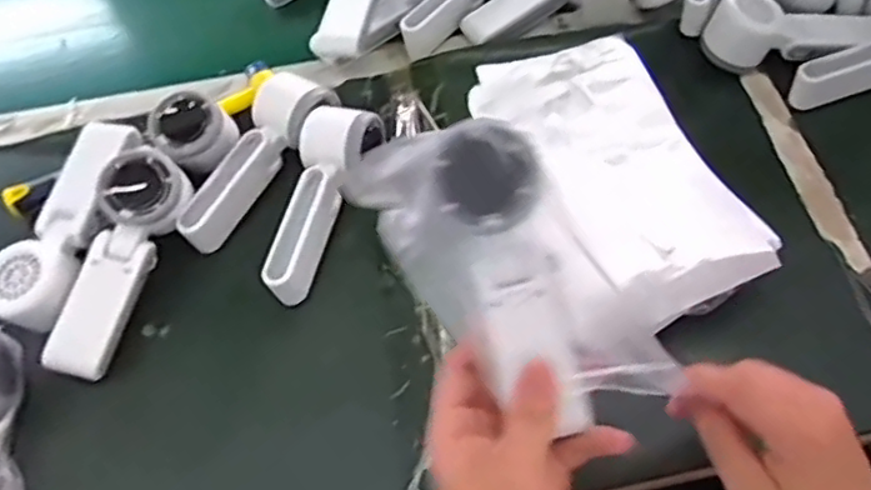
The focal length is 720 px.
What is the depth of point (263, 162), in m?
0.57
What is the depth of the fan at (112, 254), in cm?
54.0
